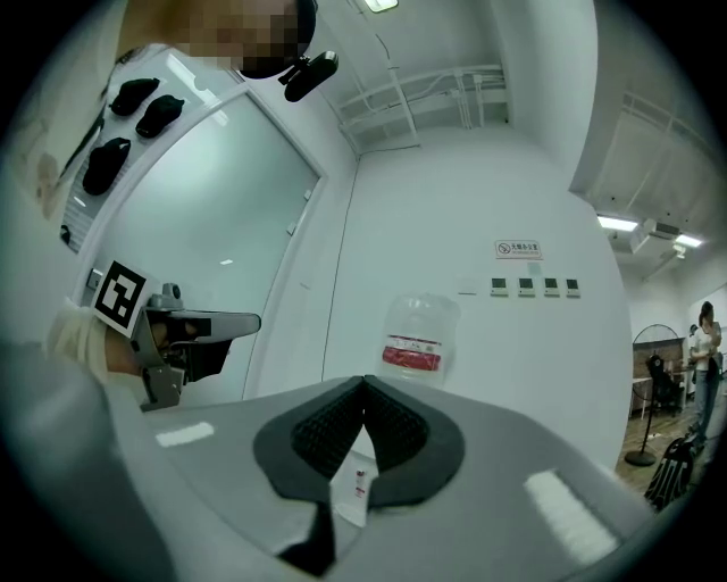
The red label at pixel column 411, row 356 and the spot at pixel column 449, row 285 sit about 476 millimetres from each other.
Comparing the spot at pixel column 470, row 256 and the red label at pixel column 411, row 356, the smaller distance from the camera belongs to the red label at pixel column 411, row 356.
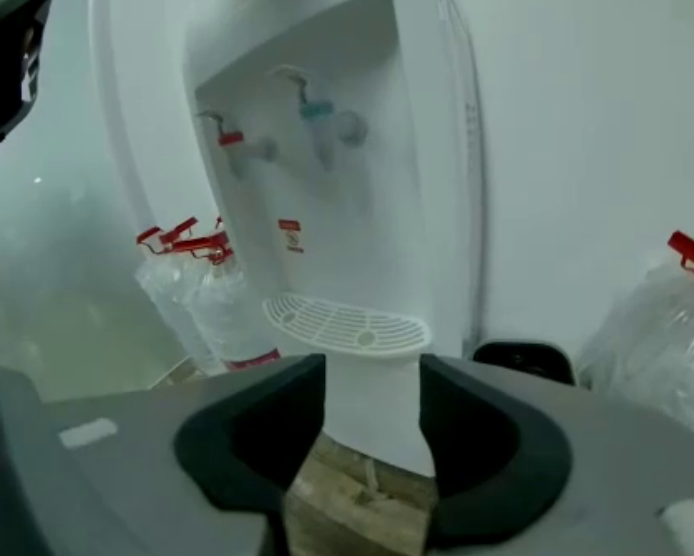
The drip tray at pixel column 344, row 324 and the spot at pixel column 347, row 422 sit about 288 millimetres from each other.
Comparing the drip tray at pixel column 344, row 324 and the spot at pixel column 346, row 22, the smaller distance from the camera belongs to the spot at pixel column 346, row 22.
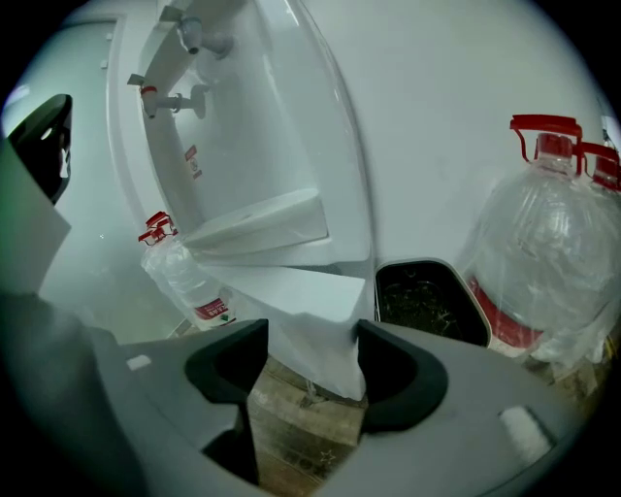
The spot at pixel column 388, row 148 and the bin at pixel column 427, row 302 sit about 385 millimetres from each other.
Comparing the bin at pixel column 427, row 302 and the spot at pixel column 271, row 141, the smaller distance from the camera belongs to the spot at pixel column 271, row 141.
